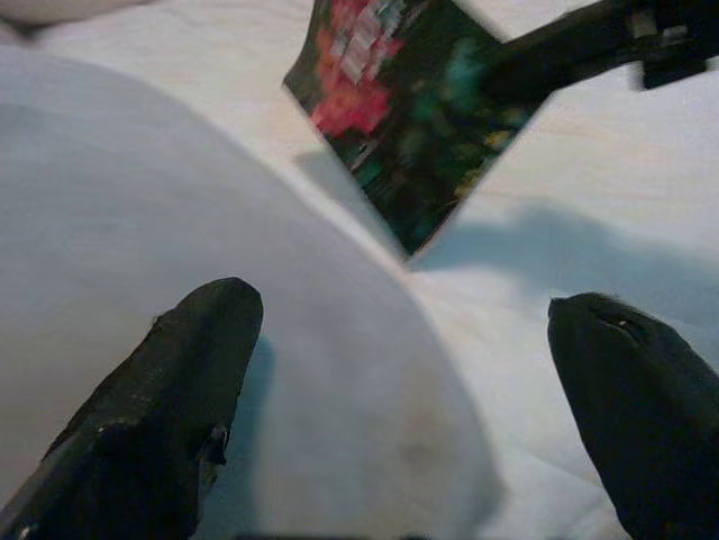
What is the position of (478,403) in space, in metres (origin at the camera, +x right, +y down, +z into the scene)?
(0.066, 0.078, 0.264)

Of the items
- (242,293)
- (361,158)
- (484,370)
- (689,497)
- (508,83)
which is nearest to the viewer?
(689,497)

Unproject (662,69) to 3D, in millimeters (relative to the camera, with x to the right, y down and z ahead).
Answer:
(129, -86, 197)

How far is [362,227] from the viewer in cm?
37.1

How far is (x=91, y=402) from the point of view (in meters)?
0.062

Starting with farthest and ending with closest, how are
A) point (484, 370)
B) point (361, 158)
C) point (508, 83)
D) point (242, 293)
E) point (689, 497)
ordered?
point (361, 158)
point (484, 370)
point (508, 83)
point (242, 293)
point (689, 497)

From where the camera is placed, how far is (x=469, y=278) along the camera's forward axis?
0.329 m

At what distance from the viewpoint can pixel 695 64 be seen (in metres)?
0.191

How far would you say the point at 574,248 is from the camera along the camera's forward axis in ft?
1.123

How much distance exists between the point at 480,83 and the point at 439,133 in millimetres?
37

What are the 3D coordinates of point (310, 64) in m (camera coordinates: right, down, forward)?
(-0.040, -0.153, 0.344)

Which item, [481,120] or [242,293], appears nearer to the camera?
[242,293]

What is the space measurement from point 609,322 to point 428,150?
218mm

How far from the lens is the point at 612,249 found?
34.0 centimetres

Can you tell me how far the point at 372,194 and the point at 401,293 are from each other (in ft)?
0.242

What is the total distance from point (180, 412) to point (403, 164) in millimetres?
258

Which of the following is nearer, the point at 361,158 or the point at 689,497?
the point at 689,497

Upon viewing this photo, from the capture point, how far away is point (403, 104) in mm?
288

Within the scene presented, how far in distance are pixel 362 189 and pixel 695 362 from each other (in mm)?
280

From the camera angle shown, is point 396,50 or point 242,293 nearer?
point 242,293

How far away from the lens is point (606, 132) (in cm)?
43.1

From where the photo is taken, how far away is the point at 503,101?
0.802ft

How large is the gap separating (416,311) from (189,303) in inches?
9.39
